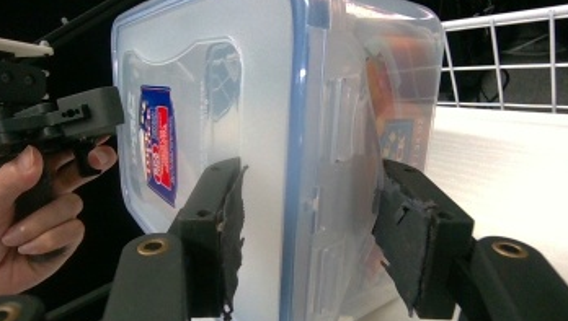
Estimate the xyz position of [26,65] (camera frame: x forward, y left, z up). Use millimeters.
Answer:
(260, 192, 71)

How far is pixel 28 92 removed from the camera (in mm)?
261

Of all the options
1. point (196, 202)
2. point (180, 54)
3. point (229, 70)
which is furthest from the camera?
point (180, 54)

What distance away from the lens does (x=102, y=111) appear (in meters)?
0.210

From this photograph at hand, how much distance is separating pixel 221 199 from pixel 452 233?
5.0 centimetres

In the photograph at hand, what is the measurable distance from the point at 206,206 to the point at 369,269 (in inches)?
3.00

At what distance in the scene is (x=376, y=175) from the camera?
0.108 metres

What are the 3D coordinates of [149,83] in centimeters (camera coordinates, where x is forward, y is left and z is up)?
(20.9, 8.0, 4.5)

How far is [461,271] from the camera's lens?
2.84 inches

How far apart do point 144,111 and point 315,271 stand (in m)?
0.167

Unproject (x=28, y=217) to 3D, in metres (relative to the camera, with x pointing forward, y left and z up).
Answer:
(0.243, 0.181, -0.040)

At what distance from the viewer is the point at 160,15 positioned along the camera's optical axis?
0.608ft

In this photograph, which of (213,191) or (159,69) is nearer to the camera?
(213,191)

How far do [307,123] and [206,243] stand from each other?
0.119 feet

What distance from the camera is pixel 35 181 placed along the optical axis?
22.0cm

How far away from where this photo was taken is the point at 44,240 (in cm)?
24.7

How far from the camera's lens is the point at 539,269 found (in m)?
0.063

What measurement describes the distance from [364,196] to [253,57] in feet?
0.168

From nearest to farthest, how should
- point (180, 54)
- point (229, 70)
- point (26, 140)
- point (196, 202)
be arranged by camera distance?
1. point (196, 202)
2. point (229, 70)
3. point (180, 54)
4. point (26, 140)

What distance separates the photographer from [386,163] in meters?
0.109

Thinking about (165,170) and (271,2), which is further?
(165,170)

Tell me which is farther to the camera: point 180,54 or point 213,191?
point 180,54

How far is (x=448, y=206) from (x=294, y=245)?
0.122 feet
